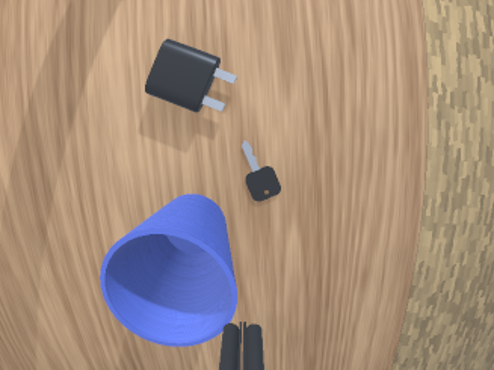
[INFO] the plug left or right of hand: left
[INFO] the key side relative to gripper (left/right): right
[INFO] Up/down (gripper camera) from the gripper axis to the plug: up
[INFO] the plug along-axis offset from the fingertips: 13.0 centimeters
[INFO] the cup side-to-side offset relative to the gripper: left: 5.5 centimeters
